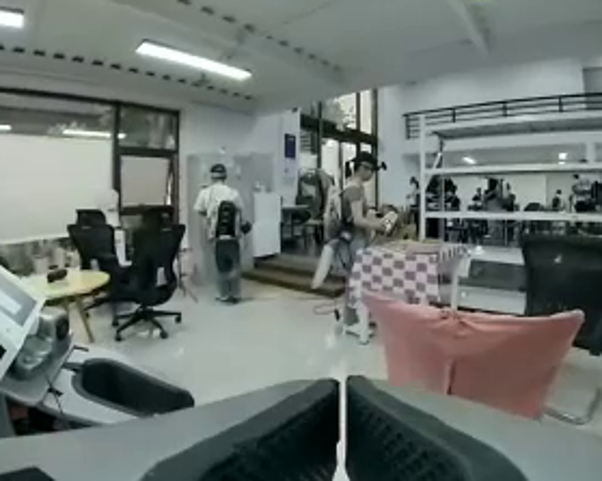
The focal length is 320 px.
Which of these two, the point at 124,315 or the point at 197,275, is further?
the point at 197,275

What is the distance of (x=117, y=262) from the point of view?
349.4cm

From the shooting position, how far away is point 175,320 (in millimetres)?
3656

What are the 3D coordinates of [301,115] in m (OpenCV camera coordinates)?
(-0.028, -2.311, 5.788)

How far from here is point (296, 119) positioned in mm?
5837

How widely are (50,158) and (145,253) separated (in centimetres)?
279.5

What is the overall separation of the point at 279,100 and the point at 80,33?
3.110 meters

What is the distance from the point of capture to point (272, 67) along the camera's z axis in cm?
434.8

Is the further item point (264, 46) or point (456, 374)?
point (264, 46)

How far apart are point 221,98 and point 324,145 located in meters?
2.033

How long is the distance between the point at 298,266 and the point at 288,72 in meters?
2.918

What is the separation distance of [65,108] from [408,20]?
4.816 m

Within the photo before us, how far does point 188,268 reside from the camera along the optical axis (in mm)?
5286

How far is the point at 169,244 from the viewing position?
3.102 m

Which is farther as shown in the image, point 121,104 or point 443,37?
point 121,104

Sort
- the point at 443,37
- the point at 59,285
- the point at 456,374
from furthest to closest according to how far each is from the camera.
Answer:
1. the point at 443,37
2. the point at 59,285
3. the point at 456,374

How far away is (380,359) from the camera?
2.567 meters

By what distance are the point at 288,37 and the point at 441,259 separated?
3067 millimetres

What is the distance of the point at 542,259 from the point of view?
1511mm

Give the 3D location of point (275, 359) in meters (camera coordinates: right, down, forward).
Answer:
(-0.234, 1.032, 2.789)

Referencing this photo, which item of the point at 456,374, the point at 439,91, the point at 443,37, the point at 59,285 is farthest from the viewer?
the point at 439,91

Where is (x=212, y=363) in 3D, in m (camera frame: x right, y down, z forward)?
(-0.770, 1.060, 2.740)

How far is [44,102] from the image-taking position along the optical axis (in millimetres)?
3879
